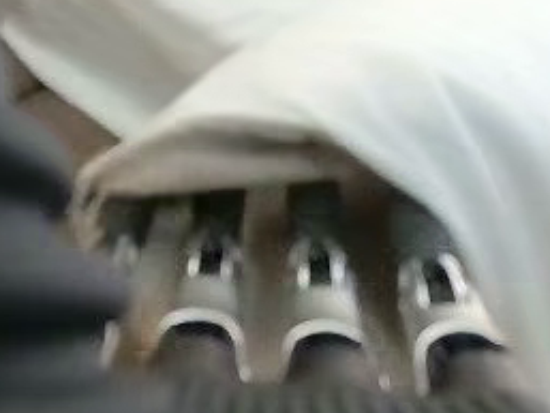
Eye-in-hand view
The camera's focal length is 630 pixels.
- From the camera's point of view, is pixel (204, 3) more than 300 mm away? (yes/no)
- Yes
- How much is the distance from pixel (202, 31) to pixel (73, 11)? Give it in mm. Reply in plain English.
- 172 mm or so.
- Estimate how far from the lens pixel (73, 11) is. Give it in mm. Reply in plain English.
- Roughly 621 mm.
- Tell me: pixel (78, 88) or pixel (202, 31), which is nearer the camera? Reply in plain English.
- Should be pixel (202, 31).
